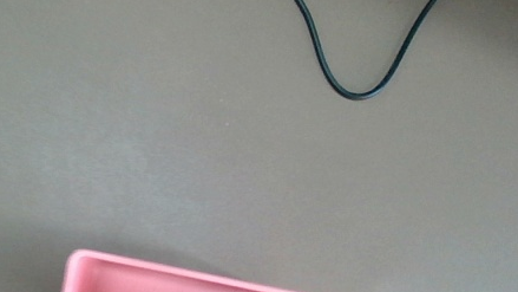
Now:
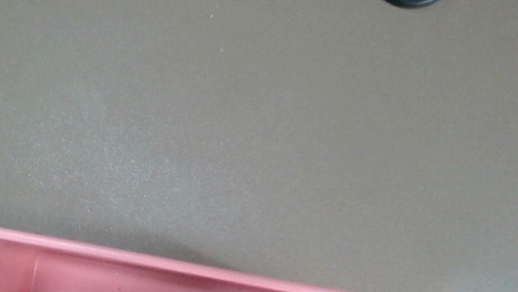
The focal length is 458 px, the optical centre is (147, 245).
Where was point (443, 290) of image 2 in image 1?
out of view
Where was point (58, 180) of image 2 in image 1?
[111, 211]
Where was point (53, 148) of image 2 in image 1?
[108, 189]
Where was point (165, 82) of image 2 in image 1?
[188, 145]
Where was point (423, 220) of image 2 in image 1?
[360, 244]
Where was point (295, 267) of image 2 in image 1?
[274, 275]
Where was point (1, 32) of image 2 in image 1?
[73, 106]
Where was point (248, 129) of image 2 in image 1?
[244, 179]
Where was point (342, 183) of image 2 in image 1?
[307, 218]
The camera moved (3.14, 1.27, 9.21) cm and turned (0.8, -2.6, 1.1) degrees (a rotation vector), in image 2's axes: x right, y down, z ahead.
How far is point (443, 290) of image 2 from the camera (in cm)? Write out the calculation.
Same point in image 1: out of view, so can't triangulate
Depth ≈ 21.2 cm
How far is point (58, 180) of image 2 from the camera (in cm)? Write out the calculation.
Same point in image 1: (111, 211)
Lens distortion: small
Corrected for the turn = (111, 211) rotated by (-0.8, 2.6, -1.1) degrees = (131, 218)
Parallax in x = 131 − 58 = 73 px
Pixels from centre = 131 − 147 = -16 px
Depth = (focal length × move right − pixels from centre × move ahead) ÷ parallax = (458 × 3.14 − (-16) × 9.21) ÷ 73 = (1438.12 − (-147.36)) ÷ 73 = 1585.48 ÷ 73 = 21.7 cm
